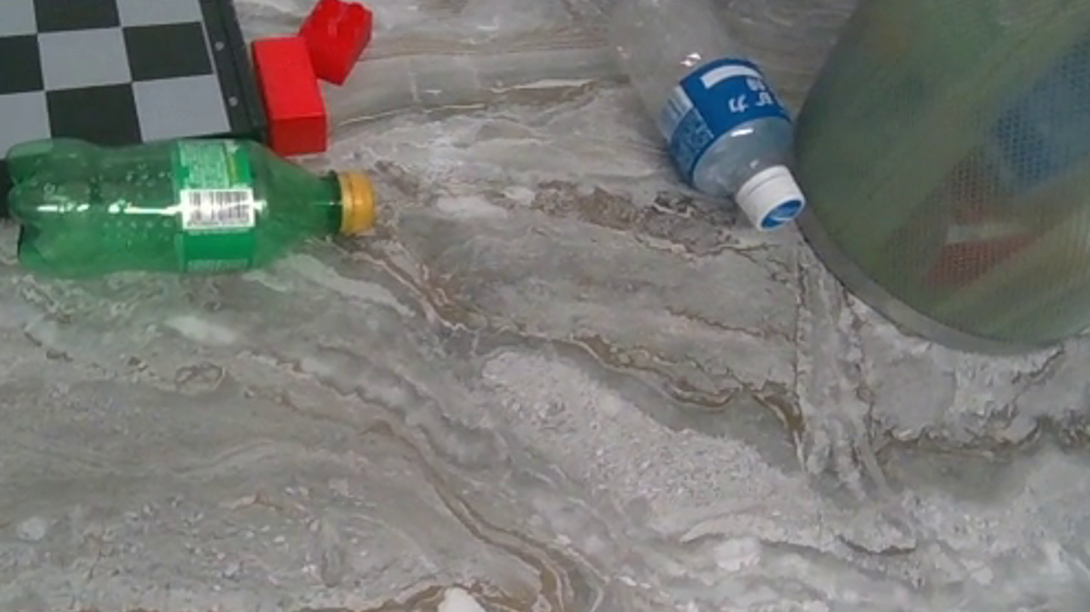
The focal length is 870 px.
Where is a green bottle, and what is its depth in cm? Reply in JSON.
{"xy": [175, 201], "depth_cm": 37.7}
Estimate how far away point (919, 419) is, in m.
0.458
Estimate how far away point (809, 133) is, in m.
0.500
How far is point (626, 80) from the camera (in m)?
0.547
